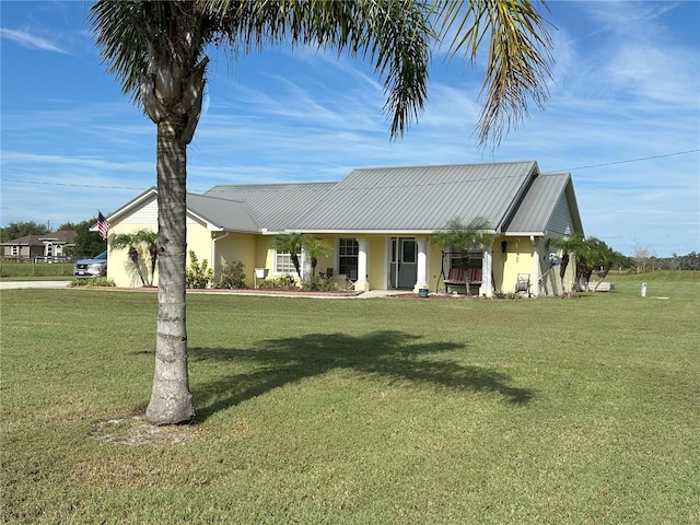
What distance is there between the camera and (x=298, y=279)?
24.9 m

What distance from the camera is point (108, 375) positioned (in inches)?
297

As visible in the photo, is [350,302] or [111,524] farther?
[350,302]

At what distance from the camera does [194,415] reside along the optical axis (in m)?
5.66

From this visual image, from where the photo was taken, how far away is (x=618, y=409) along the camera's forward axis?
6.44m

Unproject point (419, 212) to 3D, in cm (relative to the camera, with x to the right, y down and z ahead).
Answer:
(269, -193, 2373)

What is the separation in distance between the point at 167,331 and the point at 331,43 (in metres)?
3.27

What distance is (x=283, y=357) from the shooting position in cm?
917

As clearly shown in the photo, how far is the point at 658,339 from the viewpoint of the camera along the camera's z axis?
11.9m

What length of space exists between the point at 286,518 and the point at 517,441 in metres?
2.42

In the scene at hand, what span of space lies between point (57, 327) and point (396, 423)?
8.68 metres

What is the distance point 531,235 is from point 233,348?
14.4 metres

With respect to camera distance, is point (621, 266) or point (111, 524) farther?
point (621, 266)

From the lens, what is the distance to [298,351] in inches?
384

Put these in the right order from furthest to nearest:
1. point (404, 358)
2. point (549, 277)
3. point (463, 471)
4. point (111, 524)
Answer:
point (549, 277)
point (404, 358)
point (463, 471)
point (111, 524)

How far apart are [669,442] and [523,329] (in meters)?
7.82

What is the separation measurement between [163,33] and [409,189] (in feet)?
69.3

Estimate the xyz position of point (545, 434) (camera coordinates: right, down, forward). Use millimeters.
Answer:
(1754, 1547, 5496)

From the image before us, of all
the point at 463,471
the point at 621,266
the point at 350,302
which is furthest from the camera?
the point at 621,266

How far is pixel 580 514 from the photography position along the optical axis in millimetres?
3865

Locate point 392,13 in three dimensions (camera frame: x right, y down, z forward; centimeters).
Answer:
(42, -246, 604)

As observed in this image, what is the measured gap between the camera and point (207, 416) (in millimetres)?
5863

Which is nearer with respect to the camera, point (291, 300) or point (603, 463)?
point (603, 463)
